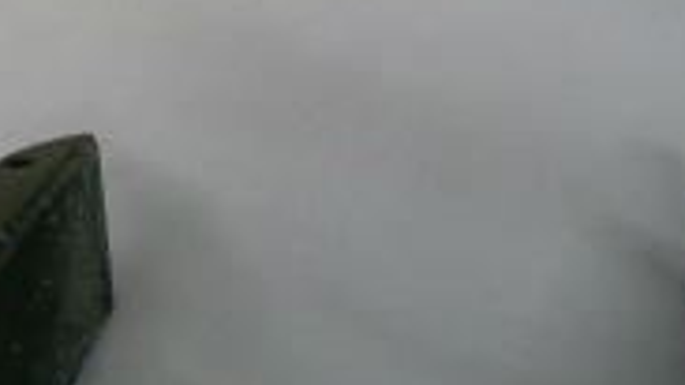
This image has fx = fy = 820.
Of the spot at <237, 13> and the spot at <372, 342>, the lower depth value goes to the spot at <372, 342>.
The photo places the spot at <458, 375> at a depth of 10.2 cm.
The depth of the spot at <211, 9> is 12.4 cm.
